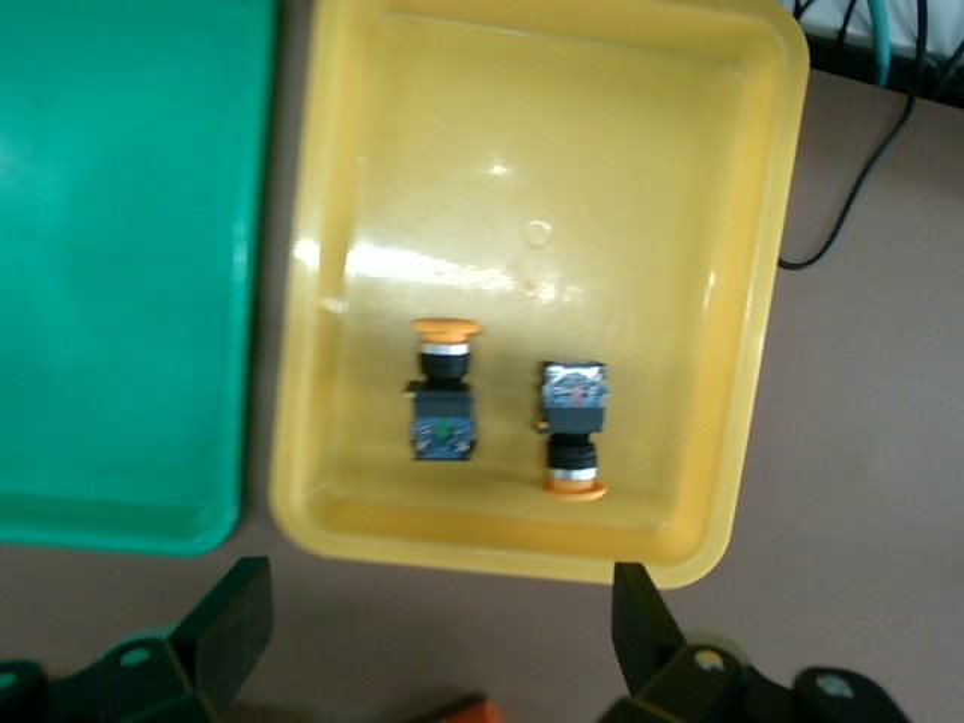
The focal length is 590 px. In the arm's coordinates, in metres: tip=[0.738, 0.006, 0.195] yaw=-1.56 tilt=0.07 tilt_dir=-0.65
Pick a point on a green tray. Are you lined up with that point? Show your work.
Green tray: at (136, 104)
Going straight down, the gripper lands at: (450, 454)
Gap right in the picture ≈ -0.174 m
Gap up in the picture ≈ 0.200 m
Picture right, in the arm's axes = (cos(yaw), sin(yaw)) = (cos(-1.56), sin(-1.56)) = (0.011, -1.000)
Picture up, in the arm's axes = (-sin(yaw), cos(yaw)) = (1.000, 0.011)
Move = gap right × picture right + gap up × picture up = -0.174 × (0.011, -1.000) + 0.200 × (1.000, 0.011) = (0.198, 0.176) m
New position = tip + move = (0.738, 0.006) + (0.198, 0.176) = (0.936, 0.182) m
Length of the move = √(0.198² + 0.176²) = 0.265 m
Lined up (within 0.02 m)? 0.265 ≥ 0.02, so no
